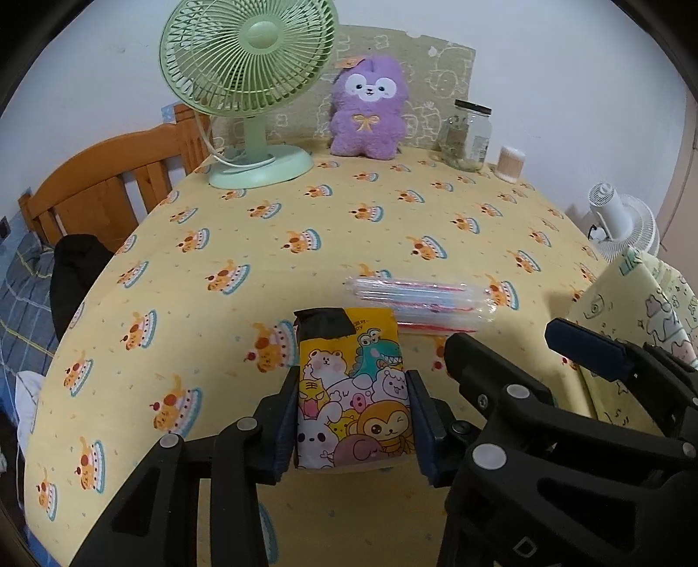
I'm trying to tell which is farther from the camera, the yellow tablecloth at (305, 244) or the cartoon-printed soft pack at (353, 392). the yellow tablecloth
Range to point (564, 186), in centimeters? 54.9cm
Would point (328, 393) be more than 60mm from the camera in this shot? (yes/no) yes
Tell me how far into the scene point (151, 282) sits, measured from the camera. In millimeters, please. 196mm
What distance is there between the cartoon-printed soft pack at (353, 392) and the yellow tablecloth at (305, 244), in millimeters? 172mm
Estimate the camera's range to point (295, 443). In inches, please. 3.6in
